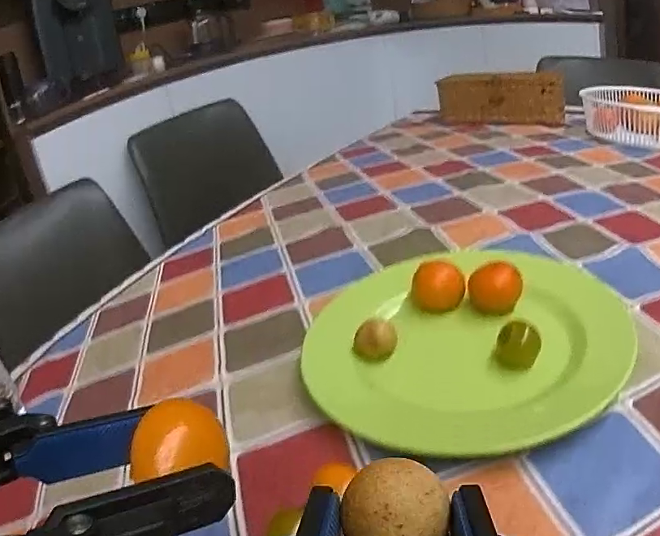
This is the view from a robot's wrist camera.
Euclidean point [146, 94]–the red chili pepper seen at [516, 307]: Not in this picture
